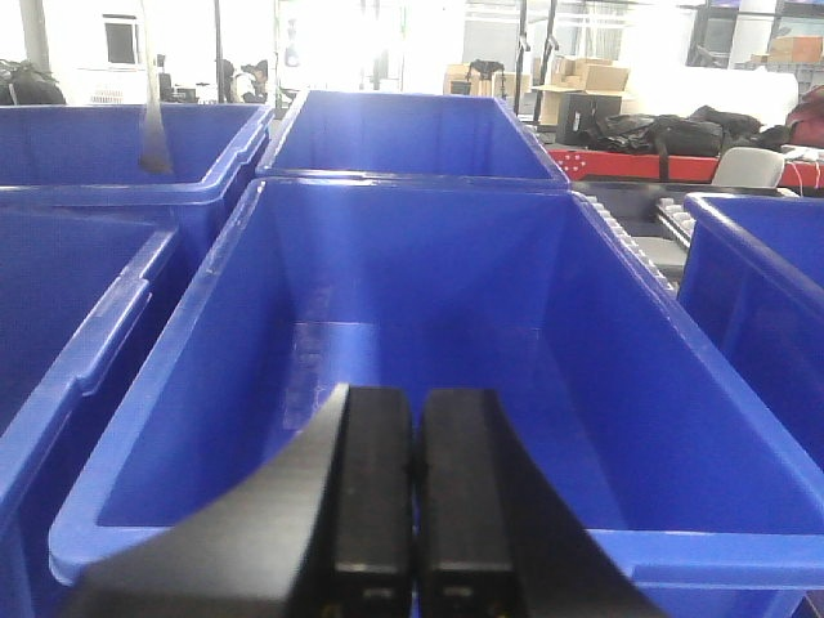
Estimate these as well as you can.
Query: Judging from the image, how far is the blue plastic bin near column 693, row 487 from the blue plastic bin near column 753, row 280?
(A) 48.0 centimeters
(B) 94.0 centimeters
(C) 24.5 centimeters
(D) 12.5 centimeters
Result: (C)
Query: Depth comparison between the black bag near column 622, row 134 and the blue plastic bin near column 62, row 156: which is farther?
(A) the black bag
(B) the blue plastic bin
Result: (A)
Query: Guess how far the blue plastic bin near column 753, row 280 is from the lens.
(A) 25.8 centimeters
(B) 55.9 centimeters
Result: (B)
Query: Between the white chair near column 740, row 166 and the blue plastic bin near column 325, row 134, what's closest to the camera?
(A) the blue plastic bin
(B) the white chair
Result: (A)
